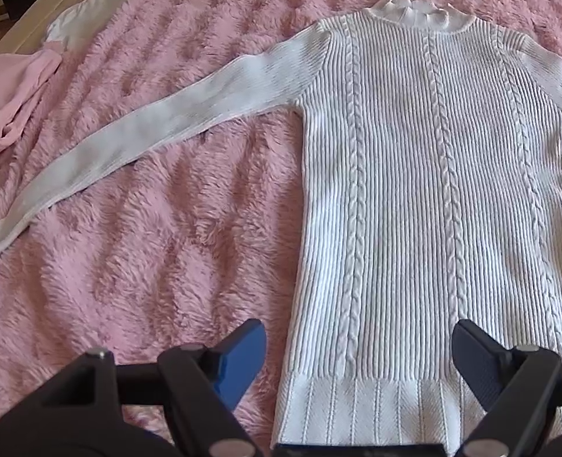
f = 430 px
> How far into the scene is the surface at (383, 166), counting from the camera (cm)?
44.1 cm.
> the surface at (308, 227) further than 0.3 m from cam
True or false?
True.
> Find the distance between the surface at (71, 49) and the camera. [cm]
70.1 cm.
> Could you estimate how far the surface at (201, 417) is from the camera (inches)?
2.8 in.
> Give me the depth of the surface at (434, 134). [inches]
18.0 in.
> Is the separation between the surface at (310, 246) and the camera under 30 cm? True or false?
False.
